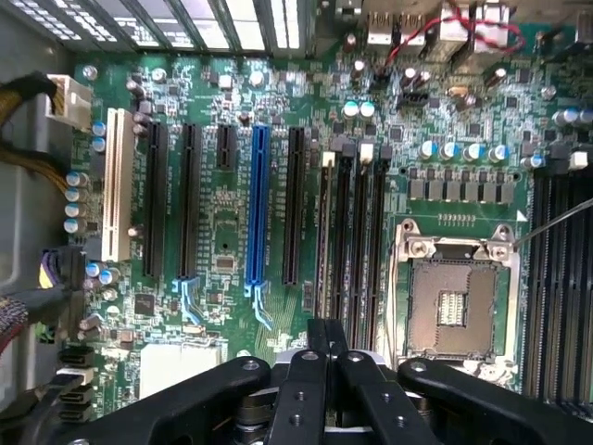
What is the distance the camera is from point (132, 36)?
0.655 ft

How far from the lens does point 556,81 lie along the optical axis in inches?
8.32

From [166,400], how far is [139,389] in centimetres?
15.9

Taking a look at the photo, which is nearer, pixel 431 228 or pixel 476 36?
pixel 476 36

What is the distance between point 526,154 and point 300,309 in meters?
0.160

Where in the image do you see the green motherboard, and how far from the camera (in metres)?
[222, 233], 0.217 metres

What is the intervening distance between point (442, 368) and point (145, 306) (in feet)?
0.575

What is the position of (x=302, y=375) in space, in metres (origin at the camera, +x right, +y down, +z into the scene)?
(0.002, 0.040, 0.098)

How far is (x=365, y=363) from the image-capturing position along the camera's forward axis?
4.30 inches

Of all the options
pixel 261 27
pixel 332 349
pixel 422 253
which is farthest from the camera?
pixel 422 253

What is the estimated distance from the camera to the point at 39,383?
211mm

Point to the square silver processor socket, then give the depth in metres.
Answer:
(456, 306), 0.213 metres

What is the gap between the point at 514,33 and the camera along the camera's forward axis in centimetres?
20.2

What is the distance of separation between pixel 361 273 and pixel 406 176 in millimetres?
63

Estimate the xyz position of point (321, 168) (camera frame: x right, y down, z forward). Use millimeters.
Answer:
(15, -34, 214)

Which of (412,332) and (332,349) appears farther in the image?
(412,332)

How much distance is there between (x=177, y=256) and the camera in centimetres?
21.1

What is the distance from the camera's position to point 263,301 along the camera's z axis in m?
0.215

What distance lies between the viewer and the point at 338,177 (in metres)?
0.210
